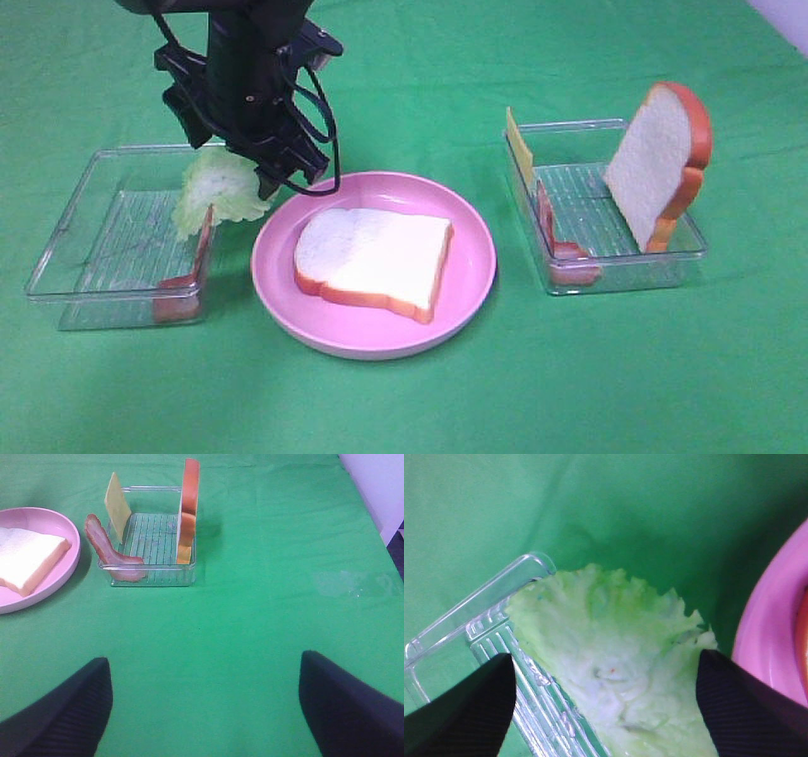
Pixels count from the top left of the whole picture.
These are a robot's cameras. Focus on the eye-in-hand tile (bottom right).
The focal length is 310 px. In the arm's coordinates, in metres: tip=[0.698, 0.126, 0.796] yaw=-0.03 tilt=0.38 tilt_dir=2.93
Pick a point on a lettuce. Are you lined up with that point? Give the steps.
Lettuce: pixel (593, 618)
Where the gripper would land: (614, 660)
Error right in the picture ≈ -0.011 m
Error up in the picture ≈ 0.017 m
Picture right, in the arm's axes = (cos(yaw), sin(yaw)) = (cos(-0.03), sin(-0.03)) = (1.000, -0.030)
Picture up, in the arm's axes = (-sin(yaw), cos(yaw)) = (0.030, 1.000)
Move = error right * picture right + error up * picture up = -0.011 * (1.000, -0.030) + 0.017 * (0.030, 1.000) = (-0.010, 0.017) m
Target = tip + move = (0.698, 0.126) + (-0.010, 0.017) = (0.688, 0.143) m
Distance to move = sqrt((-0.010)^2 + 0.017^2) = 0.01972 m
Lined up (within 0.02 m)? 0.01972 < 0.02, so yes
